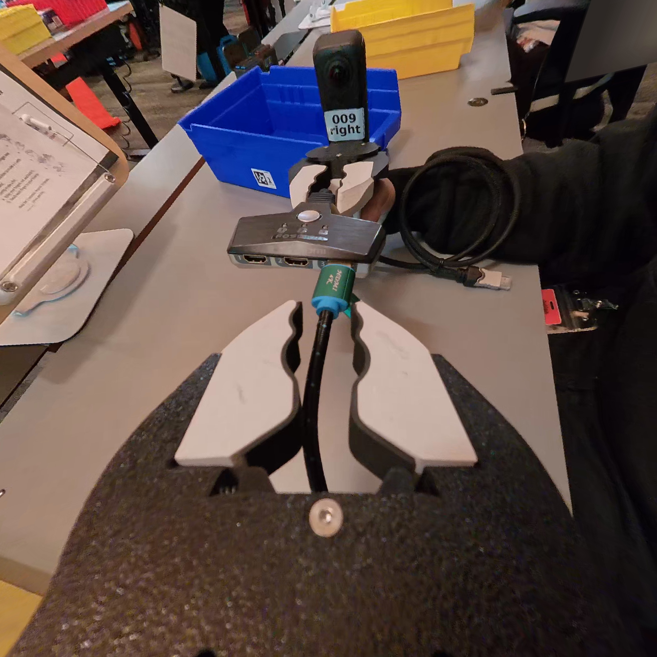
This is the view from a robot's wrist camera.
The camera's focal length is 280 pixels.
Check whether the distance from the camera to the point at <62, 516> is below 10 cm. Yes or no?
no
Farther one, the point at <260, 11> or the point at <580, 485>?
the point at <260, 11>
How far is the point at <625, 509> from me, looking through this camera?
about 24.5 cm
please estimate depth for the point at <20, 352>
about 37.8 cm
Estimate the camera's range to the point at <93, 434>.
about 30.0 cm
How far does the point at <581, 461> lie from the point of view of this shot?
about 27.2 cm
